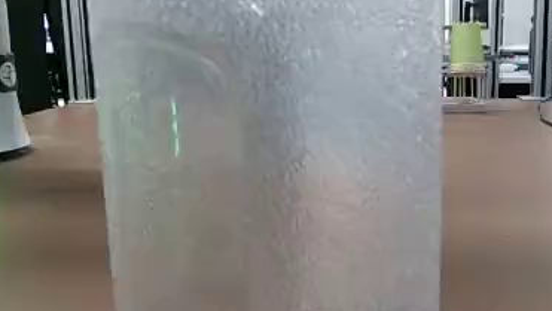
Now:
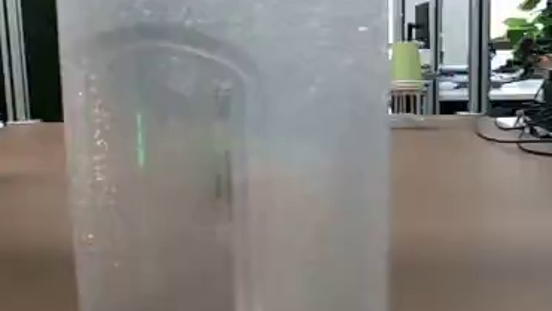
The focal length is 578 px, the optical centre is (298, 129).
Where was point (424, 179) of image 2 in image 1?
[487, 167]
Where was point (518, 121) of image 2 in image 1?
out of view
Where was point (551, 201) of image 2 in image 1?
out of view
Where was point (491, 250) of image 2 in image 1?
out of view
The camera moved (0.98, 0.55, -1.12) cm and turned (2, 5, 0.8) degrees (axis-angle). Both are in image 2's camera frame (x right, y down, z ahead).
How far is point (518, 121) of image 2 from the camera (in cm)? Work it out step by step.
In image 1: out of view, so can't triangulate
Estimated depth ≈ 123.0 cm
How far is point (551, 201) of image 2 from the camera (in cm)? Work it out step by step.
In image 1: out of view, so can't triangulate
Estimated depth ≈ 63.2 cm
